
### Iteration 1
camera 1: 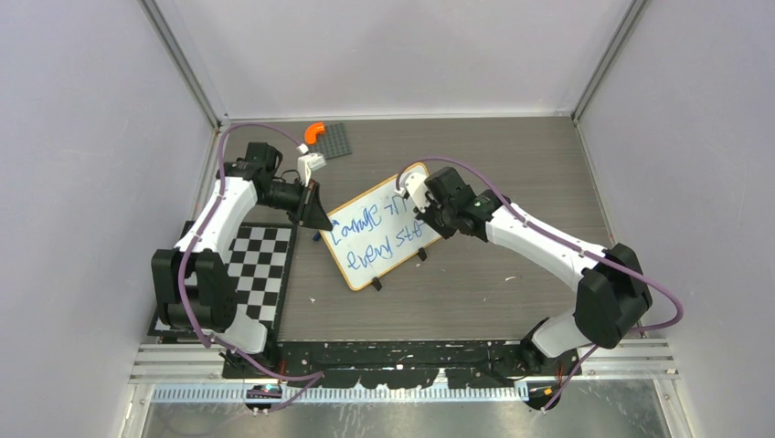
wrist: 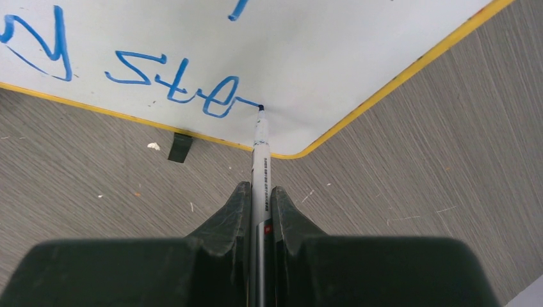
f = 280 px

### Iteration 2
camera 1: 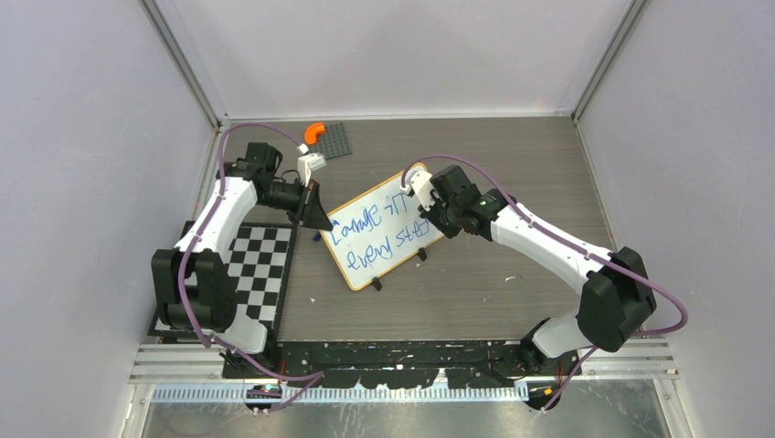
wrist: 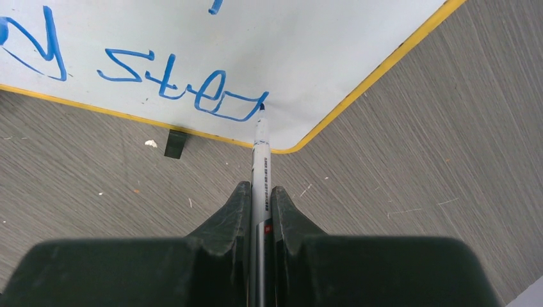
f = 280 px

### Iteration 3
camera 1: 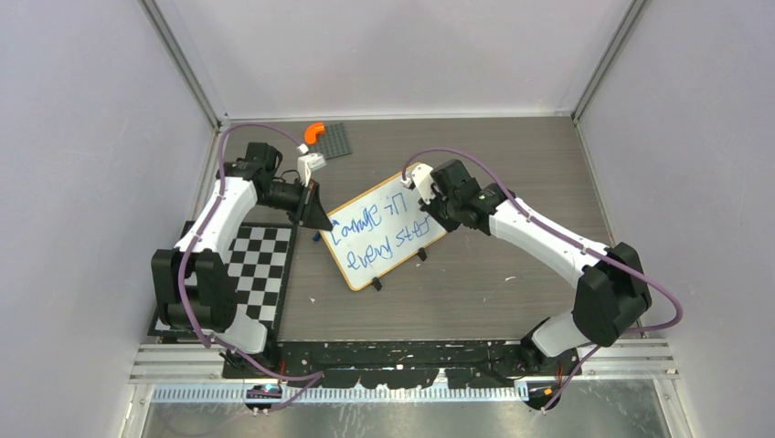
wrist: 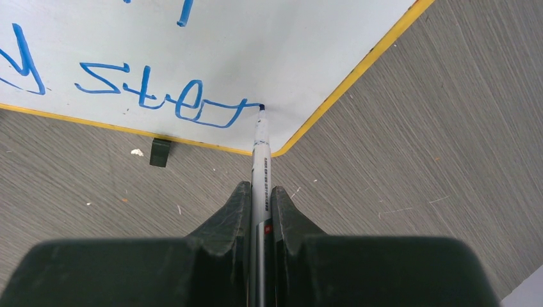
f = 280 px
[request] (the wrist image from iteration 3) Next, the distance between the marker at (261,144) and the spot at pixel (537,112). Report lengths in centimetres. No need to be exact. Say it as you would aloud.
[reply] Thirty-eight centimetres.
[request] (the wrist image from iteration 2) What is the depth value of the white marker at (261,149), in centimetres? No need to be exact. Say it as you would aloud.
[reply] Fifteen centimetres.
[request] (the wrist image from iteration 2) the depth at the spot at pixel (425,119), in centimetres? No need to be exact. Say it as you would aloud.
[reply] Twenty-nine centimetres.
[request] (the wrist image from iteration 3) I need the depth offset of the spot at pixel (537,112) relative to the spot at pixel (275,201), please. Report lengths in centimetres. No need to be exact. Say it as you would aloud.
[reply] Twenty-two centimetres.
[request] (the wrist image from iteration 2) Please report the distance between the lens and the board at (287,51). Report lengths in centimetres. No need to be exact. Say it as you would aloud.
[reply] Fourteen centimetres.
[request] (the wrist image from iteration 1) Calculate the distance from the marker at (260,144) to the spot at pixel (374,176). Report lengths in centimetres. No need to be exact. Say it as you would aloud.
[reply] Nineteen centimetres.
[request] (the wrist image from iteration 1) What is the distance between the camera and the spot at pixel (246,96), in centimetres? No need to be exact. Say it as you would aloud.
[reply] Seventeen centimetres.
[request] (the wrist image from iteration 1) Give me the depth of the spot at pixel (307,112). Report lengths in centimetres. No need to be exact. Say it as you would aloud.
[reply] Eighteen centimetres.
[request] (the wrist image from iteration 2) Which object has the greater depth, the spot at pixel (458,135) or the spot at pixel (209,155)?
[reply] The spot at pixel (458,135).
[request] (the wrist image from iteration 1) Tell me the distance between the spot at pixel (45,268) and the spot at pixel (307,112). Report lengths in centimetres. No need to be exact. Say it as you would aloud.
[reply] Sixteen centimetres.
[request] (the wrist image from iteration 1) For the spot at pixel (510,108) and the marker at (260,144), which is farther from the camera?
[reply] The spot at pixel (510,108).
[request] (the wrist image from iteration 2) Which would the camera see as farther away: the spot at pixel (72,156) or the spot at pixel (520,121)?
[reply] The spot at pixel (520,121).
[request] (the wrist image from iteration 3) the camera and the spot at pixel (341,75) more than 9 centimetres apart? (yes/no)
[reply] Yes.
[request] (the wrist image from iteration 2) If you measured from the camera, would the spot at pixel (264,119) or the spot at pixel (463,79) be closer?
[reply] The spot at pixel (264,119).
